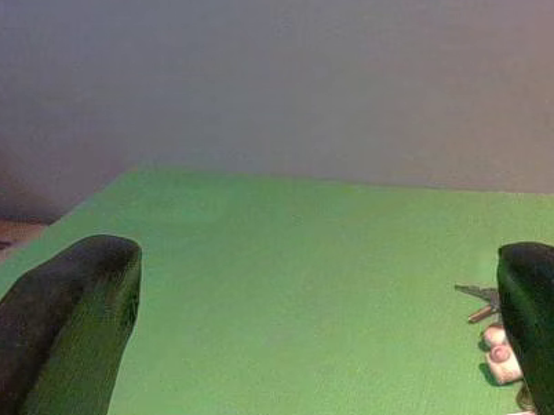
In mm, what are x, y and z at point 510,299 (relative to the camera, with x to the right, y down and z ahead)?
(41, 16, 98)

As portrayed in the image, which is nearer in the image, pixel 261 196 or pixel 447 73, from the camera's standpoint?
pixel 447 73

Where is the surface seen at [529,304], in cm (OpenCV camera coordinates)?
(4.1, 1.6, 9.1)

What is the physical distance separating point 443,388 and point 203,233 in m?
0.278

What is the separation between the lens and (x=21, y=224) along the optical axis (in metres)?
0.805

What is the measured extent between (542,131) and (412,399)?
27.2 centimetres

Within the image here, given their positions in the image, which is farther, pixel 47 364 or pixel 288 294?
pixel 288 294

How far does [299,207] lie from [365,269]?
12.2cm

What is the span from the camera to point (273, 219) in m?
0.540

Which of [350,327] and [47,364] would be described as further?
[350,327]

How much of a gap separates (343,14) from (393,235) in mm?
197

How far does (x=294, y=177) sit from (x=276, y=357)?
25.8cm

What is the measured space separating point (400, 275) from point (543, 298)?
1.176ft

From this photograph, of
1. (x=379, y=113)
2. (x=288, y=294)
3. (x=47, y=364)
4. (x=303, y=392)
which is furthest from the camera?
(x=379, y=113)

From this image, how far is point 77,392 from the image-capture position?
0.241 feet

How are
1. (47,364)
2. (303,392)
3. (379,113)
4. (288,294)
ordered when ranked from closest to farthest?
(47,364), (303,392), (288,294), (379,113)

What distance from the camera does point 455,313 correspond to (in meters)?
0.392

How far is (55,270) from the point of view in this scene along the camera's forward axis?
81 millimetres

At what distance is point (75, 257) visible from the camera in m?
0.086

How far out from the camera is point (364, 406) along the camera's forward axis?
338 mm

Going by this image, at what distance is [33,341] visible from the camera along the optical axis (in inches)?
2.59

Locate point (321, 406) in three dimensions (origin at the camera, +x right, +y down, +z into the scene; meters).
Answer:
(0.028, 0.123, 0.343)

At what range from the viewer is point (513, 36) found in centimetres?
44.6
